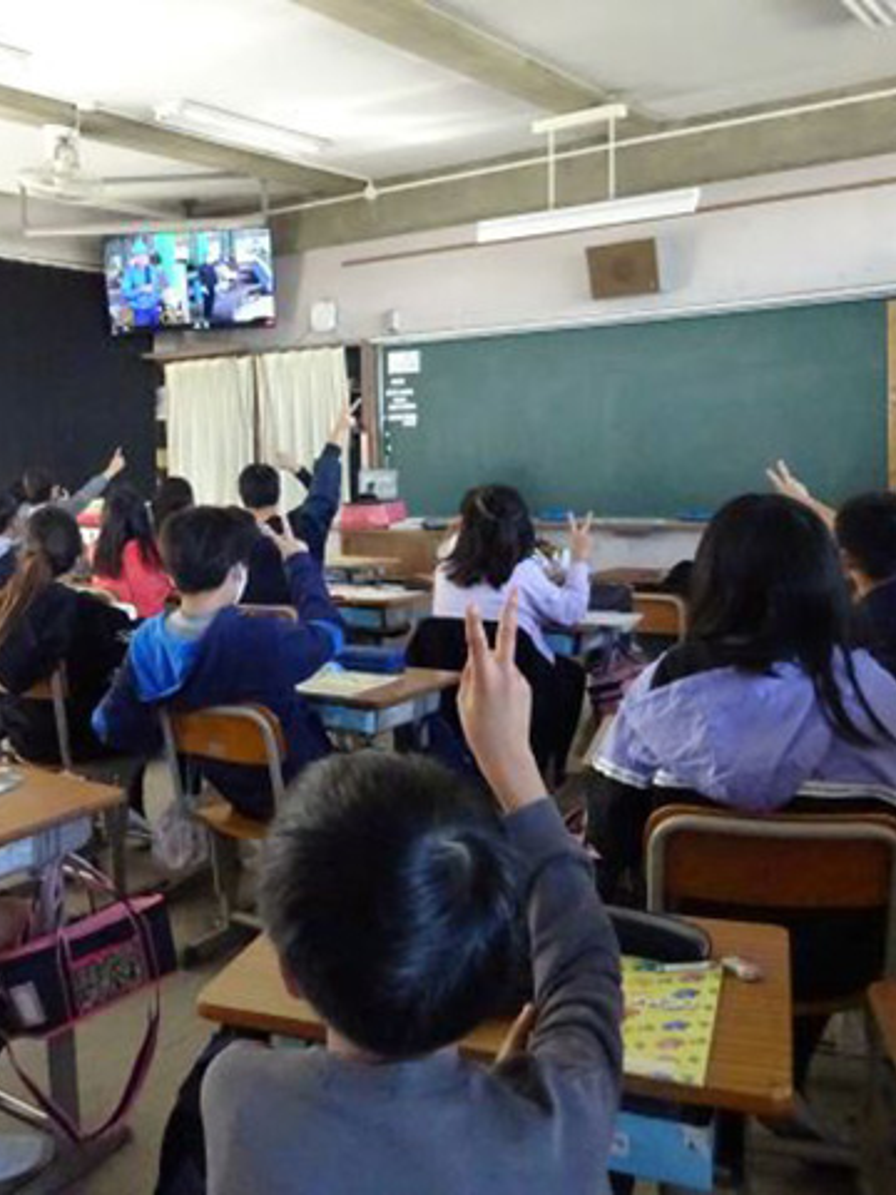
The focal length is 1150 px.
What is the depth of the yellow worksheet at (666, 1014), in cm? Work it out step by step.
Edges: (674, 963), (674, 1083)
Actual span: about 12.7 cm
Apparent span = 1083 - 963 = 120 px
Distance = focal length * actual span / apparent span = 1150 * 12.7 / 120 = 121.7 cm
